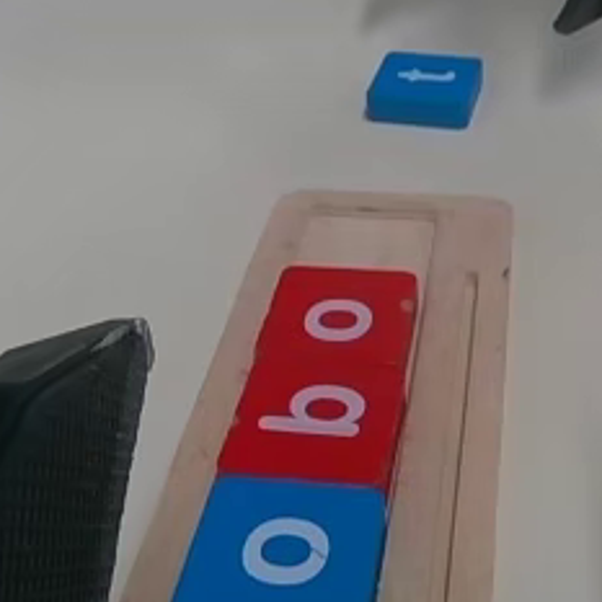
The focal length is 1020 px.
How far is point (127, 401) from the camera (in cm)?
9.8
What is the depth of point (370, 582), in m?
0.147
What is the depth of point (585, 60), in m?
0.329
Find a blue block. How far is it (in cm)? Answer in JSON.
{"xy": [288, 551], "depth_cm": 15.1}
